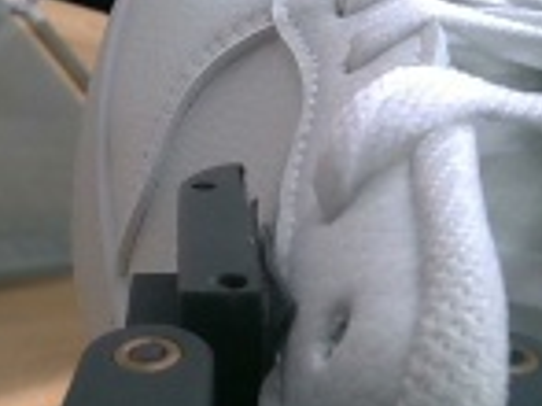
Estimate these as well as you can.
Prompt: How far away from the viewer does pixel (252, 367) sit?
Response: About 8.6 cm.

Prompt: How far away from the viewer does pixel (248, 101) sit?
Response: About 12.6 cm.

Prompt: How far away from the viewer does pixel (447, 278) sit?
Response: About 7.5 cm.

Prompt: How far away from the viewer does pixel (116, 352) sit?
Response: About 7.6 cm.

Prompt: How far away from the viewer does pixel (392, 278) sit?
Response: About 7.9 cm.

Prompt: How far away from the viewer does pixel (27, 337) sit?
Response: About 36.0 cm.

